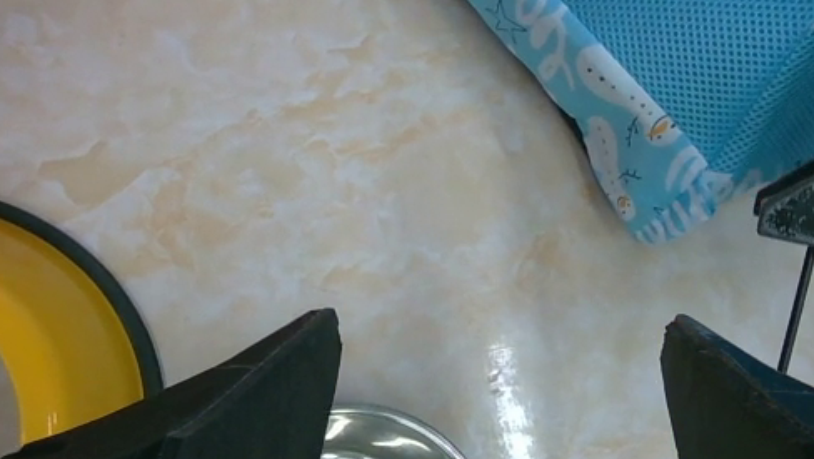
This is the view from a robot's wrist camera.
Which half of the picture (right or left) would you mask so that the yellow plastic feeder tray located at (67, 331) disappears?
Left.
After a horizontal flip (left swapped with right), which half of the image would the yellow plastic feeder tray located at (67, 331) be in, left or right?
Right.
